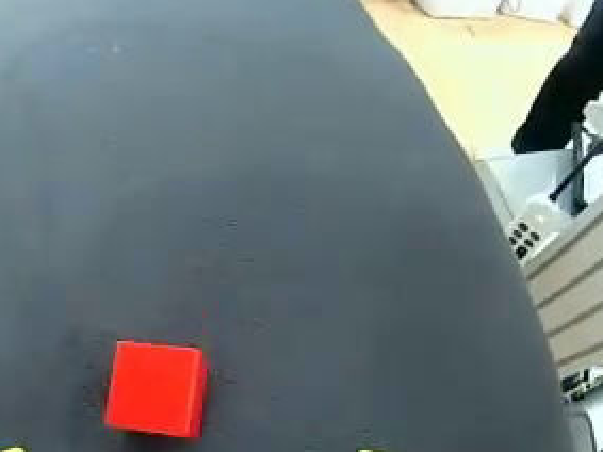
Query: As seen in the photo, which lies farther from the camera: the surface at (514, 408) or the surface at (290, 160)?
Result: The surface at (290, 160)
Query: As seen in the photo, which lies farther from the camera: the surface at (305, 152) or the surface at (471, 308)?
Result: The surface at (305, 152)
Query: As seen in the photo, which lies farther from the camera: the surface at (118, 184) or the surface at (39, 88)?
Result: The surface at (39, 88)
